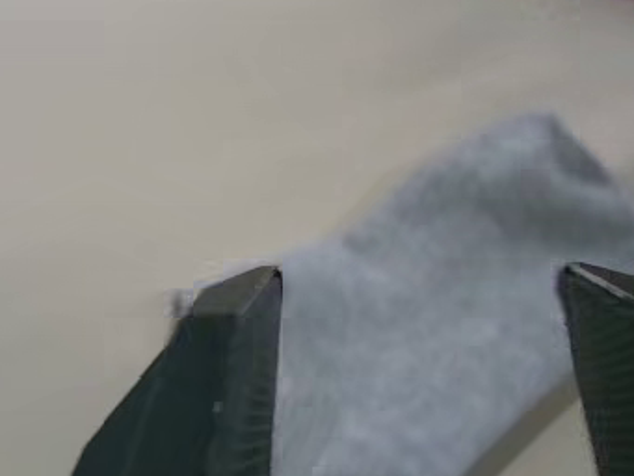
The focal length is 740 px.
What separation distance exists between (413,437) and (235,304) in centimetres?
11.9

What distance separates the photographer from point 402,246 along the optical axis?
0.747 feet

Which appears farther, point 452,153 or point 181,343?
point 452,153

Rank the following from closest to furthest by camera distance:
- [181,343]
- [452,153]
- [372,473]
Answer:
[181,343], [372,473], [452,153]

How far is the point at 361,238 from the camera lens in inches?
9.00

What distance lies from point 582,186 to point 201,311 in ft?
0.63

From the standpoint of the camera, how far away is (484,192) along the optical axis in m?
0.24

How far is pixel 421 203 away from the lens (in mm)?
237

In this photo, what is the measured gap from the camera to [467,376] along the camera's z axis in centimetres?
19.9

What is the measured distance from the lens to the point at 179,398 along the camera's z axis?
6.8 centimetres

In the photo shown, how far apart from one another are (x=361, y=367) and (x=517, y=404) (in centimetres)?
4.3

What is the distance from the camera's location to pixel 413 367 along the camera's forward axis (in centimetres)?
20.1

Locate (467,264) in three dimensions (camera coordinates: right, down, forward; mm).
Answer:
(46, 8, 224)

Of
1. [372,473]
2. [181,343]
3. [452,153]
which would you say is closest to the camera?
[181,343]

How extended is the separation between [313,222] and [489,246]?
2.19 inches

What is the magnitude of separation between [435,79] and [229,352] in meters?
0.23

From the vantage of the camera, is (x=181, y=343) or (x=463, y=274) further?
(x=463, y=274)

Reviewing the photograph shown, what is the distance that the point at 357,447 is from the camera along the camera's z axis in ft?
0.60

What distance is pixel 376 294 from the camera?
21.6 cm

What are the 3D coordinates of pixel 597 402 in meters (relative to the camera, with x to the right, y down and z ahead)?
(0.034, 0.020, 0.087)

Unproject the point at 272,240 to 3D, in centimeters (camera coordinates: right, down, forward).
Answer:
(-1.4, 0.1, 22.7)

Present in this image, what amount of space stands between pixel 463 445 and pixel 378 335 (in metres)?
0.04
